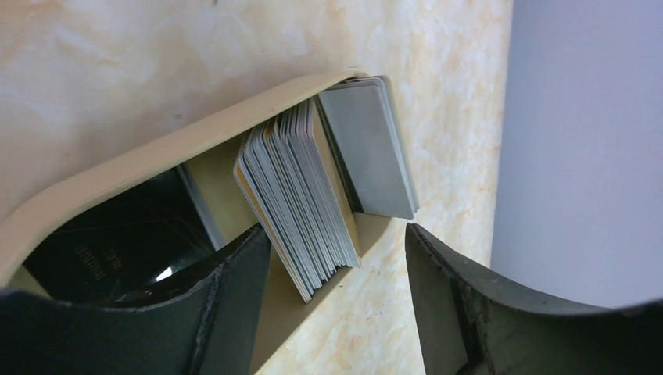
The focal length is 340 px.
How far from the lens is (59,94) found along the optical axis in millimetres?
115

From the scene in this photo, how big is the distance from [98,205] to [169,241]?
30 millimetres

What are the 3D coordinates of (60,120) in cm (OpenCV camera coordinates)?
(-9.6, -2.3, 11.6)

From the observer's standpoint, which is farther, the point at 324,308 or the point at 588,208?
the point at 588,208

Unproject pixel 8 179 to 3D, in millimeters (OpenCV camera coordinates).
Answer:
(-106, -3, 108)

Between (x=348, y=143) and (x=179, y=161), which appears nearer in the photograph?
(x=179, y=161)

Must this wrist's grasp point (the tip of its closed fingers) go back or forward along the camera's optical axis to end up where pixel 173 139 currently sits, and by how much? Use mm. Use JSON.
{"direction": "back", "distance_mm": 23}

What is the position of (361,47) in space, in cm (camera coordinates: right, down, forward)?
(1.7, -9.7, 23.3)

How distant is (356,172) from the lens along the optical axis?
0.19 meters

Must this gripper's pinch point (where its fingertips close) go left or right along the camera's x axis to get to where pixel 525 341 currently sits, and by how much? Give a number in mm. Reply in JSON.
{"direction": "right", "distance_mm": 31}

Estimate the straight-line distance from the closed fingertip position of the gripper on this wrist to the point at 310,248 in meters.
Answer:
0.02

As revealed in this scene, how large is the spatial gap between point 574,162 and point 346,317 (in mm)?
472

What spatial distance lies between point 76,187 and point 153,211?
0.103ft

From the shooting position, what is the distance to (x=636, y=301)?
0.52m

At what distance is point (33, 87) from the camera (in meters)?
0.11

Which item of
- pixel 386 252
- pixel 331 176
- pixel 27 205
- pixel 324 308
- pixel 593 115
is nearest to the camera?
pixel 27 205

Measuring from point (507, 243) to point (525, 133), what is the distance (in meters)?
0.20

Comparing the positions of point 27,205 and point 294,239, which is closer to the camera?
point 27,205

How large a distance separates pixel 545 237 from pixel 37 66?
0.68 meters

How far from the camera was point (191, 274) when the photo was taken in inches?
3.52

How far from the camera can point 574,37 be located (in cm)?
49.0

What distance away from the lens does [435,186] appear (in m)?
0.36

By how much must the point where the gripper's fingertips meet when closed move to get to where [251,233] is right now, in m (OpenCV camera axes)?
(-0.032, -0.002, -0.023)

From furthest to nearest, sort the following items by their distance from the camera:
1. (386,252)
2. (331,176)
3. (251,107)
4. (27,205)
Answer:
(386,252) > (331,176) > (251,107) > (27,205)

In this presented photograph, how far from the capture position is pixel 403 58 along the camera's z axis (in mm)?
276

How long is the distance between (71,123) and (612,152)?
0.63 metres

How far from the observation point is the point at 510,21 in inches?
18.47
